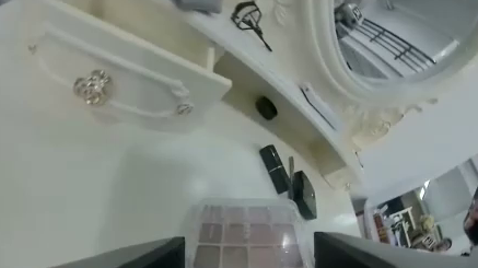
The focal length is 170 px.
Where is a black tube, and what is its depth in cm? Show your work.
Pixel: (274, 169)
Opposite edges: (265, 147), (286, 192)
Span in the image = sqrt((286 - 265)**2 + (192 - 147)**2) = 50 px
Actual span ~ 7.4 cm
Distance from the camera = focal length * actual span / span in the image = 170 * 7.4 / 50 = 25.2 cm
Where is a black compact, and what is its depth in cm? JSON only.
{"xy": [304, 194], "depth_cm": 24.8}
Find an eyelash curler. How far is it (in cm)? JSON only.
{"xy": [251, 19], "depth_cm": 18.0}
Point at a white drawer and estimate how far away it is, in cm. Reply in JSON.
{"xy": [124, 73], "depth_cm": 8.5}
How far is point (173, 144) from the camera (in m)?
0.15
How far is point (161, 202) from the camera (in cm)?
12.2
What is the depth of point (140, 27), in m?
0.12
